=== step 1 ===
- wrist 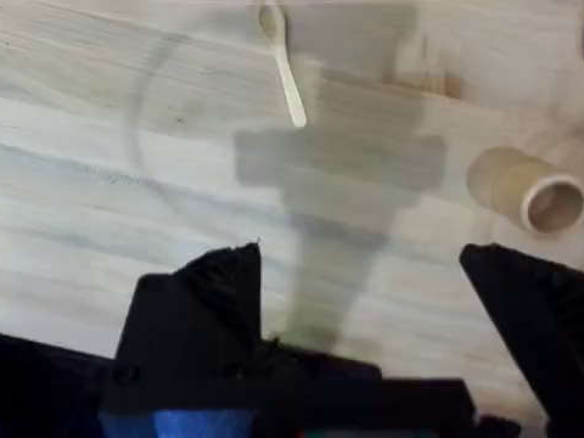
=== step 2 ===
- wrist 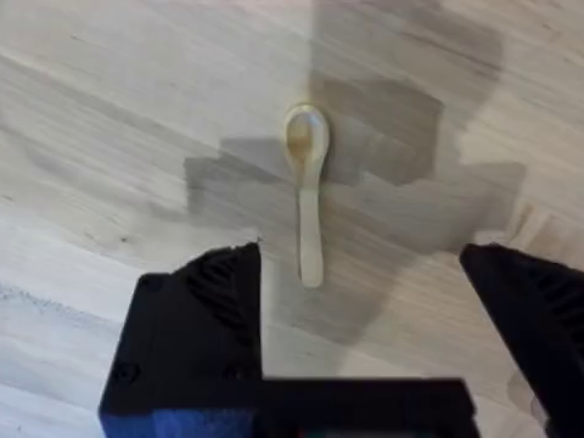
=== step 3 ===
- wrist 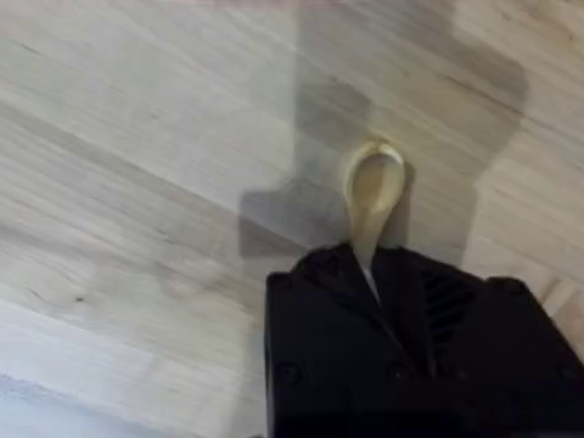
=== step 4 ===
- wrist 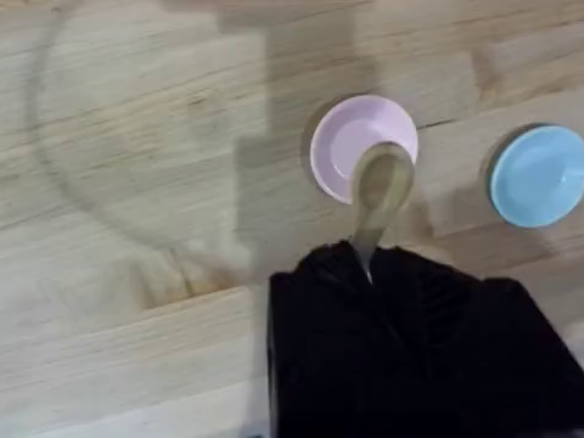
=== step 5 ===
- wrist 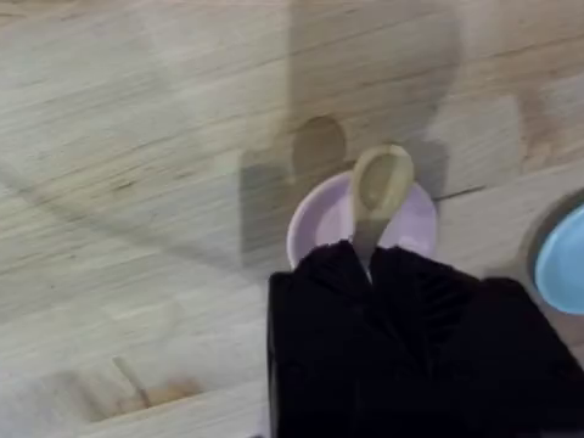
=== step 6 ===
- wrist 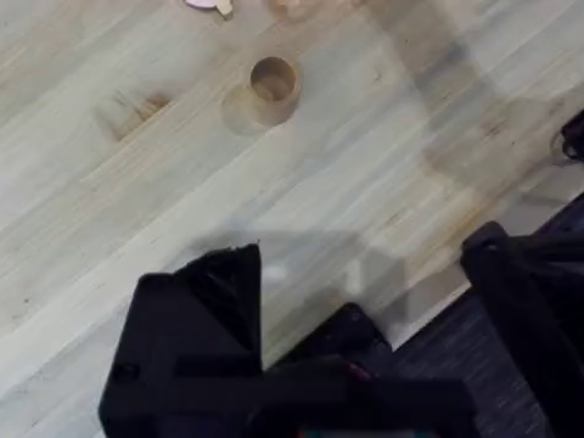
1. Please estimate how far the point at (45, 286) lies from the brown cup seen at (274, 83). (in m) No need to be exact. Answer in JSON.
{"value_m": 0.32}
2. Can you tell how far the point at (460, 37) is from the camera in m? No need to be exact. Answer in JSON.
{"value_m": 0.51}
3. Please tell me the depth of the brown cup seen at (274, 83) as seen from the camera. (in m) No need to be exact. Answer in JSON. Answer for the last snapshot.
{"value_m": 0.45}
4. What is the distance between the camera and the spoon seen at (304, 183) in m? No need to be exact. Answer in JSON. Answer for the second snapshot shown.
{"value_m": 0.24}
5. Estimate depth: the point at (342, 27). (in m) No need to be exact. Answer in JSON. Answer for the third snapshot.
{"value_m": 0.16}
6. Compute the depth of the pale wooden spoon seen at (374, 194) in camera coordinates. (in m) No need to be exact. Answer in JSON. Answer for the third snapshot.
{"value_m": 0.21}
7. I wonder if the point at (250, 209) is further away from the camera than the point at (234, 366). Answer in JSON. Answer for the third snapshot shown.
{"value": false}
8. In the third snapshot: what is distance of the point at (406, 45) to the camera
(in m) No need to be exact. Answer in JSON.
{"value_m": 0.17}
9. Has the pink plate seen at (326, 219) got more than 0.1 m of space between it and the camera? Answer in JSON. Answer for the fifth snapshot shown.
{"value": true}
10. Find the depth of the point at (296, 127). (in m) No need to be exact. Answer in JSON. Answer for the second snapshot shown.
{"value_m": 0.23}
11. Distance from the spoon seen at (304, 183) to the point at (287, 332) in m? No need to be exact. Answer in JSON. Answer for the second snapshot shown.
{"value_m": 0.11}
